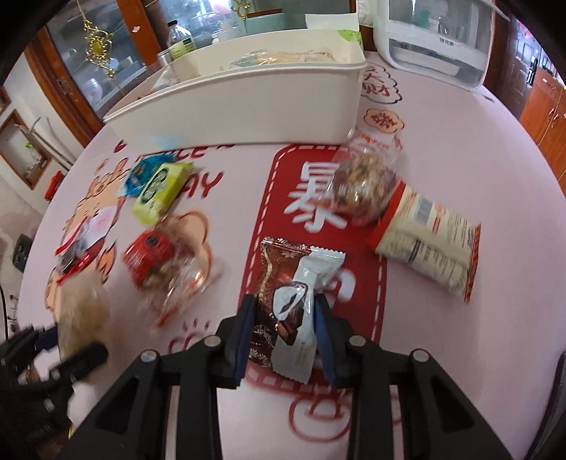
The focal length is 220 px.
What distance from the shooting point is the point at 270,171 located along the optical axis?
0.185m

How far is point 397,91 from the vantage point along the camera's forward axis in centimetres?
23.9

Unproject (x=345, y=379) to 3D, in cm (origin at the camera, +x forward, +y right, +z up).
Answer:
(6.3, 2.2, -4.8)

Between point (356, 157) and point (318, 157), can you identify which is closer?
point (356, 157)

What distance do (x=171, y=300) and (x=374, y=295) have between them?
0.145m

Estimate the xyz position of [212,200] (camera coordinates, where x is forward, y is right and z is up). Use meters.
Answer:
(0.181, -0.064, 0.038)

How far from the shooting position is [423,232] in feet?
0.402

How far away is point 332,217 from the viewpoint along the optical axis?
6.14 inches

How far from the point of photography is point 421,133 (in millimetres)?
189

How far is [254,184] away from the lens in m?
0.182

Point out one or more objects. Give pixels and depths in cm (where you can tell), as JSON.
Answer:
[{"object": "white sachet", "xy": [304, 314], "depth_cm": 10.7}, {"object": "pink tablecloth", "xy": [477, 141]}, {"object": "brown foil packet", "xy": [272, 301], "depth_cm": 11.2}]

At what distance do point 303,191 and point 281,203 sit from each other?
0.021 metres

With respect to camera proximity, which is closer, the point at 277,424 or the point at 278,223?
the point at 277,424

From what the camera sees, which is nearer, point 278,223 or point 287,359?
point 287,359

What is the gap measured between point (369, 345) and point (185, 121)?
24.1cm

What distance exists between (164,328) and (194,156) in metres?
0.182

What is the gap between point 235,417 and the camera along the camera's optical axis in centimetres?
10.3

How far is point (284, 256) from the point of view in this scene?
0.125m
